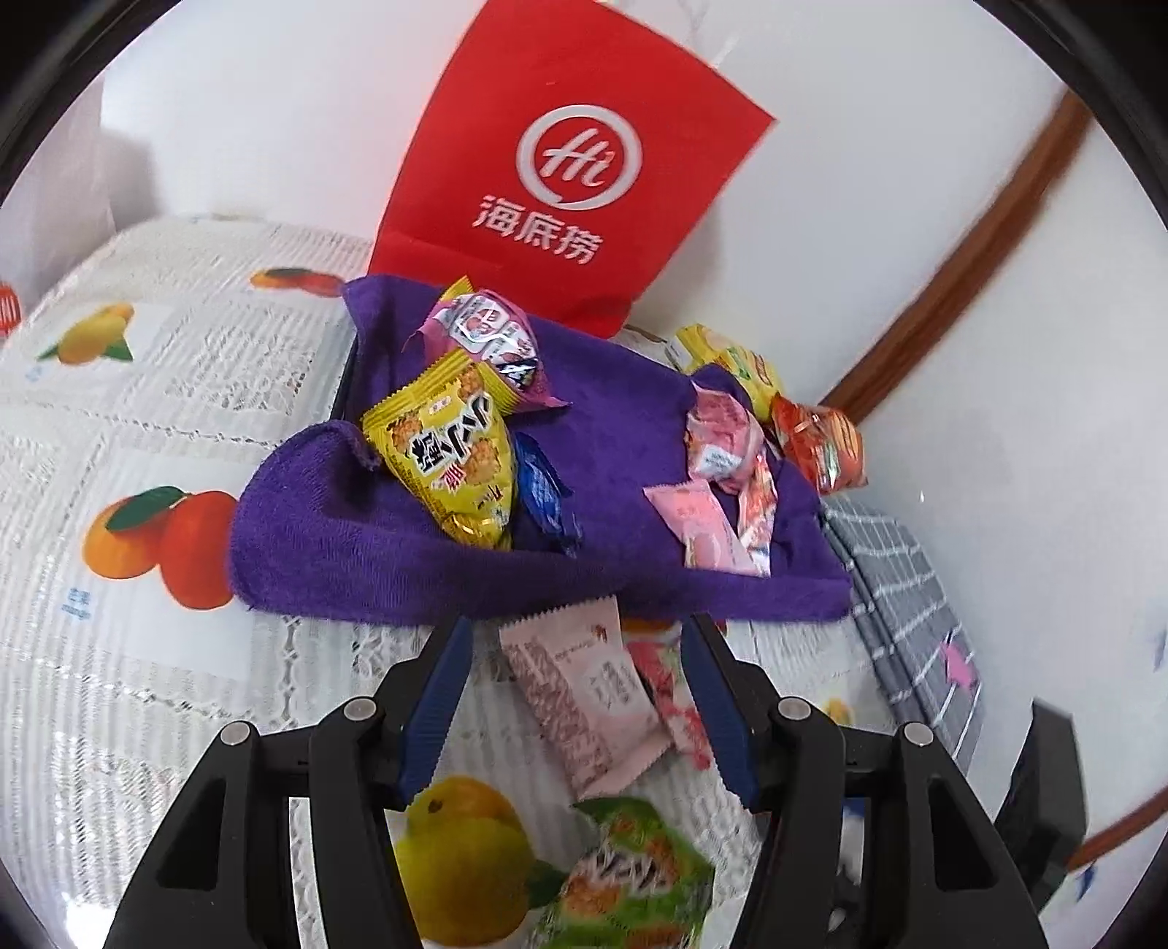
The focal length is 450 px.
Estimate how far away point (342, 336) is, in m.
0.242
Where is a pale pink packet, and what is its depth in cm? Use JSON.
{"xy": [574, 670], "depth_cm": 16.4}
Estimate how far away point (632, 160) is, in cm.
24.4
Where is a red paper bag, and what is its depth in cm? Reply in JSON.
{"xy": [574, 143], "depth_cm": 22.8}
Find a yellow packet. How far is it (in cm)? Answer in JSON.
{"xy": [439, 433], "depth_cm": 16.7}
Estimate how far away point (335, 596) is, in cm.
13.9
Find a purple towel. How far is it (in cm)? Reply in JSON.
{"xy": [330, 539], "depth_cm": 12.8}
